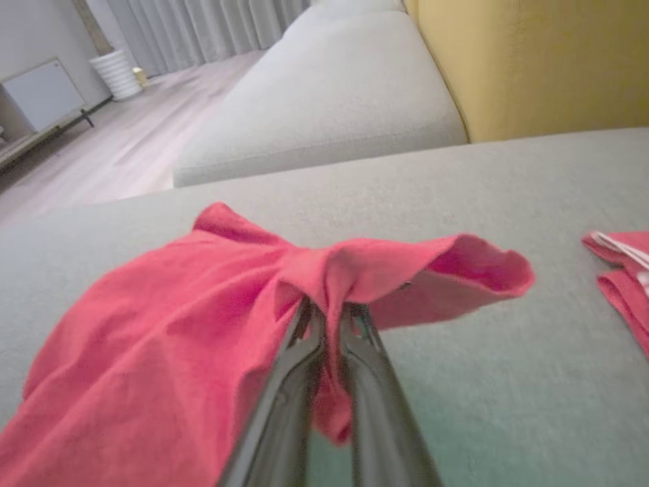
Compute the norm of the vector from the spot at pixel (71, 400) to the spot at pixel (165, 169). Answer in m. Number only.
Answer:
1.639
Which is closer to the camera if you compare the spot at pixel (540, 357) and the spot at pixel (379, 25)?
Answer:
spot at pixel (540, 357)
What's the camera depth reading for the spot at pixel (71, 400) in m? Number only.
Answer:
0.156
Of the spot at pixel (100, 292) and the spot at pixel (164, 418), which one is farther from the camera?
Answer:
spot at pixel (100, 292)
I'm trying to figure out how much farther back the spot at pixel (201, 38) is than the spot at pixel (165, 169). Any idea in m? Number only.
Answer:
1.909
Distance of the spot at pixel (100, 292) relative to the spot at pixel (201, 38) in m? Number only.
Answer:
4.100
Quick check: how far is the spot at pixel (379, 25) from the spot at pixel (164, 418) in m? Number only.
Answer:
1.282
